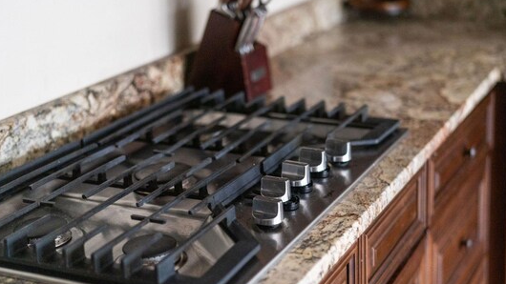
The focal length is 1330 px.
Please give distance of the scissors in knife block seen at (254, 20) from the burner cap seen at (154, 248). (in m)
0.85 m

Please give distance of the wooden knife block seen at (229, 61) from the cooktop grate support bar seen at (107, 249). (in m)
0.87 m

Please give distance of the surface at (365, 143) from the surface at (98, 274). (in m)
0.68 m

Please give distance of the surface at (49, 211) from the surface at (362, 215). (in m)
0.55 m

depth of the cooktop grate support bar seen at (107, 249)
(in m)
2.13 m

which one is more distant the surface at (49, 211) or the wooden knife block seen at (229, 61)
the wooden knife block seen at (229, 61)

